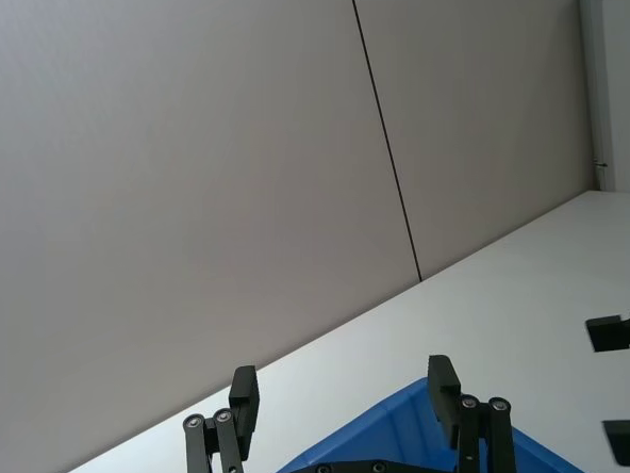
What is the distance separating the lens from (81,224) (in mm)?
426

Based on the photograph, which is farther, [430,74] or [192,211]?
[430,74]

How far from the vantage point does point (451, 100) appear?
24.38 inches

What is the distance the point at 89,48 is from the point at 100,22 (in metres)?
0.028

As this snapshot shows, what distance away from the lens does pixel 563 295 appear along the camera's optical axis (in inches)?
20.21

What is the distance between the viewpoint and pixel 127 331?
45.9cm

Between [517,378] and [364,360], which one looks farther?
[364,360]

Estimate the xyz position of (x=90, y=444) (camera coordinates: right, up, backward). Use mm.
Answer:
(-244, -227, -457)

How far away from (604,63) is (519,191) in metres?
0.254

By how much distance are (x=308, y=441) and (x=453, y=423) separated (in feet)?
0.988

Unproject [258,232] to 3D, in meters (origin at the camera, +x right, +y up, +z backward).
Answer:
(-0.069, 0.005, -0.514)

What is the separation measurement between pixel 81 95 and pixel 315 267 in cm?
32.8

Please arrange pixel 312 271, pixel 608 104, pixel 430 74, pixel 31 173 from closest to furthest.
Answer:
pixel 31 173, pixel 312 271, pixel 430 74, pixel 608 104

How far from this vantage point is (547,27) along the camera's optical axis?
0.680m

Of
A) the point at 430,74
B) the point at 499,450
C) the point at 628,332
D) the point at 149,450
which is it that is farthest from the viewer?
the point at 430,74

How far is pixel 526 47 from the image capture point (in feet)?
2.185

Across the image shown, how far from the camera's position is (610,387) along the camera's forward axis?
1.197 feet

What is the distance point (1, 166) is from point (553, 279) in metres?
0.644

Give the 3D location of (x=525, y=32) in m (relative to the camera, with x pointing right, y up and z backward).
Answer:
(0.337, 0.327, -0.659)

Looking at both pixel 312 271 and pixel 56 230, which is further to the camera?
pixel 312 271

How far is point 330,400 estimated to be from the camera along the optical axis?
44.9 centimetres

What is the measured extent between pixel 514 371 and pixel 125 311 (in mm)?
411

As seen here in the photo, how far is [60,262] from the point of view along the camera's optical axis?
421mm
